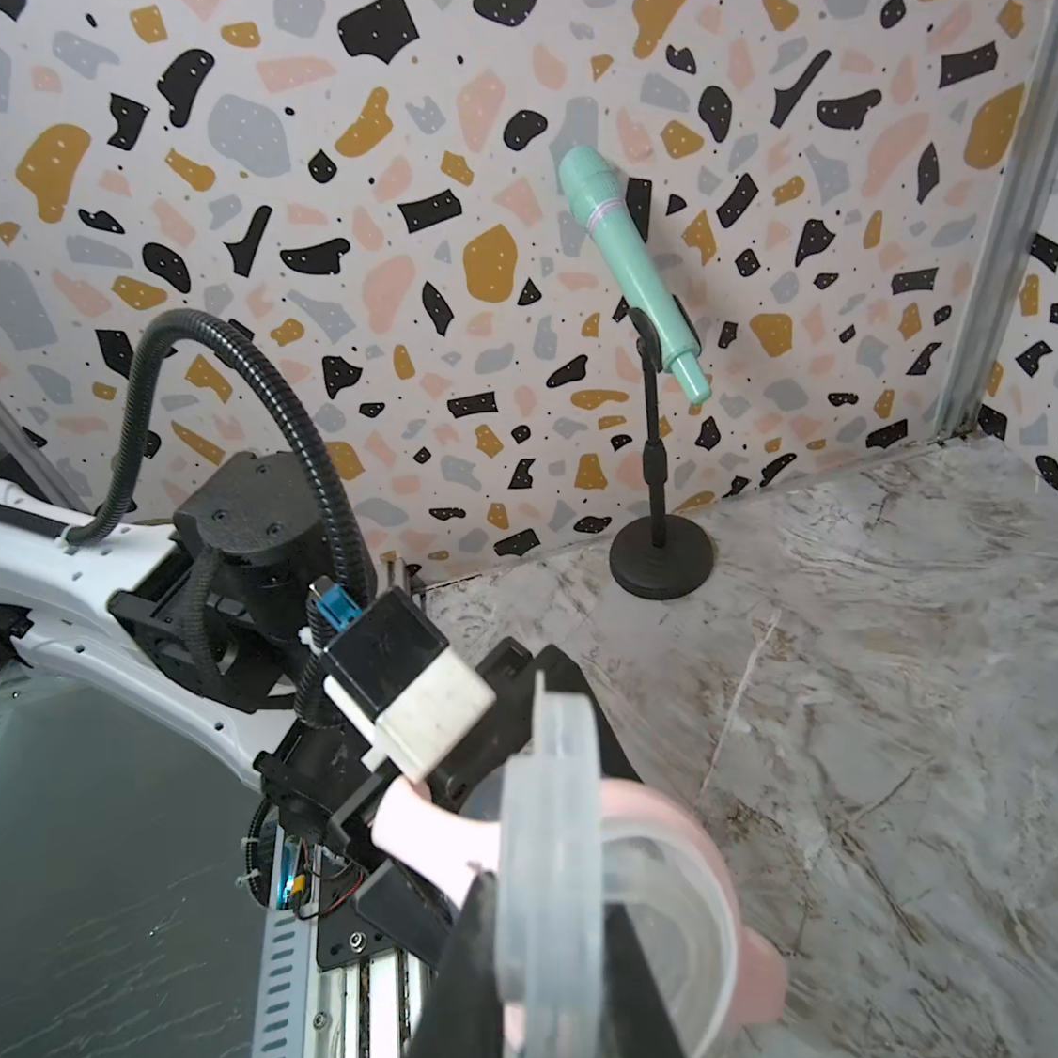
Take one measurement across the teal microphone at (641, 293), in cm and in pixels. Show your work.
Real size ≈ 23.4 cm
Endpoints: (571, 149), (696, 403)
Size in the image = √((696 - 571)² + (403 - 149)²) = 283 px
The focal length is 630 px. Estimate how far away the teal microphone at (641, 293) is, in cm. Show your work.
Depth = focal length · real size / size in the image = 630 · 23.4 / 283 = 52.1 cm
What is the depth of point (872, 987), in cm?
42.2
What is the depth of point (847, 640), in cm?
60.5
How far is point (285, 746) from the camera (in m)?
0.443
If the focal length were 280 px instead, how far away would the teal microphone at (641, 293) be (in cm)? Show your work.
Depth = focal length · real size / size in the image = 280 · 23.4 / 283 = 23.2 cm
